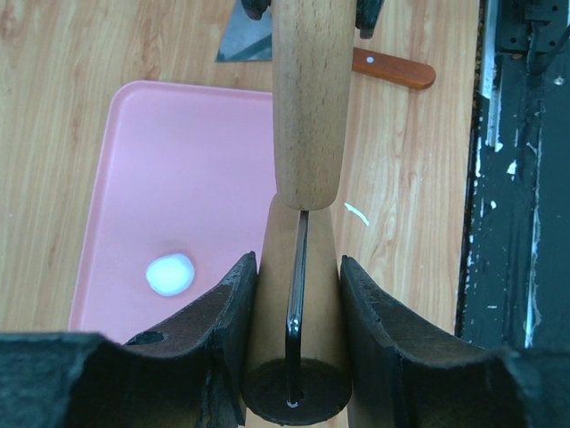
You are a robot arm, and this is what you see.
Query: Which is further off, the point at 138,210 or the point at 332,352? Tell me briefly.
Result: The point at 138,210, I'd say.
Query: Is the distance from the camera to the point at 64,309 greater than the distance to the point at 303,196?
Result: Yep.
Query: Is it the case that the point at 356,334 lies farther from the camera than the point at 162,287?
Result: Nope.
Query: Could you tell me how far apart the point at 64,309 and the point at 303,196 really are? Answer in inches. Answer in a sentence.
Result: They're about 16.2 inches apart.
